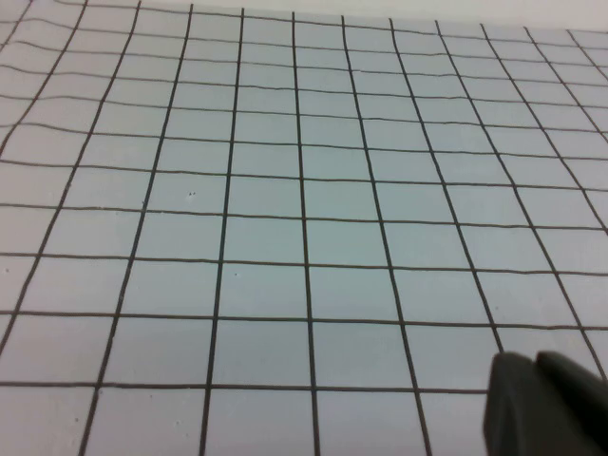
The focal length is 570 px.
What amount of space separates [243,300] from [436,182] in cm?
18.2

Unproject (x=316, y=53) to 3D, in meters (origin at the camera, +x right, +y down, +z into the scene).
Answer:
(0.014, -0.174, 0.538)

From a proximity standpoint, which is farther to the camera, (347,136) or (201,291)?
(347,136)

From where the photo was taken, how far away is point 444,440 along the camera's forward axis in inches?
11.00

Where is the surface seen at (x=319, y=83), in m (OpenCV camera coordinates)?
(0.015, -0.137, 0.501)

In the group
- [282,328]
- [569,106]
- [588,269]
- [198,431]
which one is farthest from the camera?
[569,106]

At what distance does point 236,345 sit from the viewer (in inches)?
11.82

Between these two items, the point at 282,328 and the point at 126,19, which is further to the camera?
the point at 126,19

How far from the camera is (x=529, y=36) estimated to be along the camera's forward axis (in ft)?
2.063

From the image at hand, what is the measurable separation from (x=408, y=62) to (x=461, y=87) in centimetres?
5.7

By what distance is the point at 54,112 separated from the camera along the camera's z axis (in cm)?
41.9

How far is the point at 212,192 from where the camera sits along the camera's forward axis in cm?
38.2

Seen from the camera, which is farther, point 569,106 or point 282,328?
point 569,106

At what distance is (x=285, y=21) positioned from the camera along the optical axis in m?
0.574

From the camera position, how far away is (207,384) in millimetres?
283

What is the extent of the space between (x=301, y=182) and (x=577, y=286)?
0.190 meters

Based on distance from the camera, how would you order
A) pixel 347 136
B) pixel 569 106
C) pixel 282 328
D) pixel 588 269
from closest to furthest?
pixel 282 328 → pixel 588 269 → pixel 347 136 → pixel 569 106

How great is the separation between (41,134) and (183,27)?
7.82 inches

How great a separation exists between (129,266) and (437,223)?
20.1 centimetres

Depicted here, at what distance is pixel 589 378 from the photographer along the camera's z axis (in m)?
0.102

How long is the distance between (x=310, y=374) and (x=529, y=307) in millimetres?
146

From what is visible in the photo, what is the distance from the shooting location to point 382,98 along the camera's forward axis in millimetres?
497

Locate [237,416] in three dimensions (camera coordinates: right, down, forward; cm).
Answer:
(-3.1, 8.3, 27.3)
